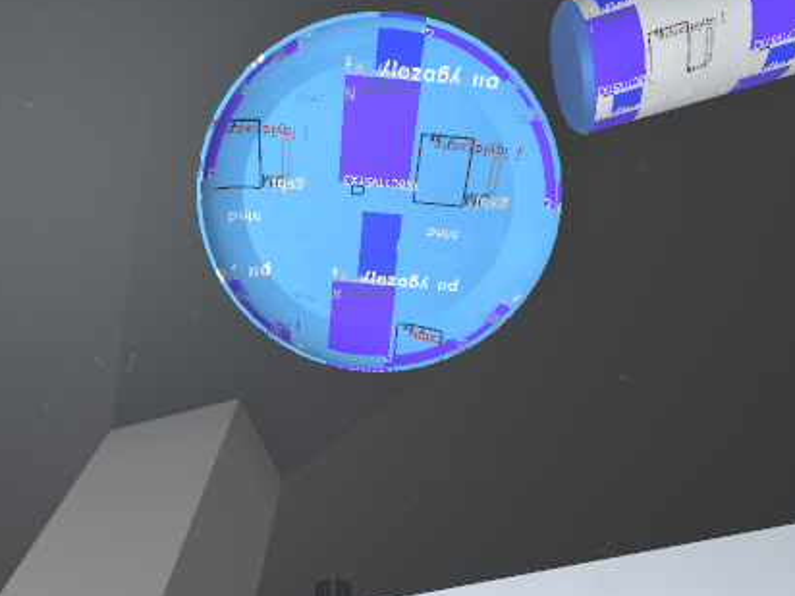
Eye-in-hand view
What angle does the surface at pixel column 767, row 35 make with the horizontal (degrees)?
10 deg.
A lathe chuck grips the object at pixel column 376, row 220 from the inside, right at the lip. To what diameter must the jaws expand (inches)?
8.5 inches.
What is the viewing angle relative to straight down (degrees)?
25 deg.
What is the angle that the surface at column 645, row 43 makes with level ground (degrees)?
12 deg.
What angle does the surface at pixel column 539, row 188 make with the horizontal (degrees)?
43 deg.
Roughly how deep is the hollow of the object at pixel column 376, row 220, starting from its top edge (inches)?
0.8 inches.
